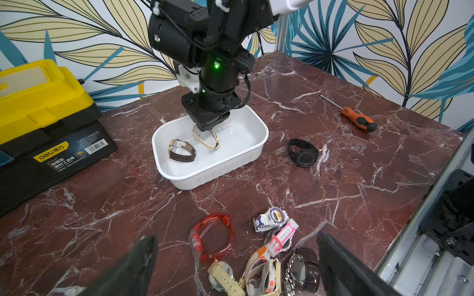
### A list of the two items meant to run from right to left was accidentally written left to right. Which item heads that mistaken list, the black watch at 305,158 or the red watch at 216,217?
the red watch

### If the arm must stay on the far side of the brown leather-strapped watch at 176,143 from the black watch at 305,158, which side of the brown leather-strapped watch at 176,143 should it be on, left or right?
left

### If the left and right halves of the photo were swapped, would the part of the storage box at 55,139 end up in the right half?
yes

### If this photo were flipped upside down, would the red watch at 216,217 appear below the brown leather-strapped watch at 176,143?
no

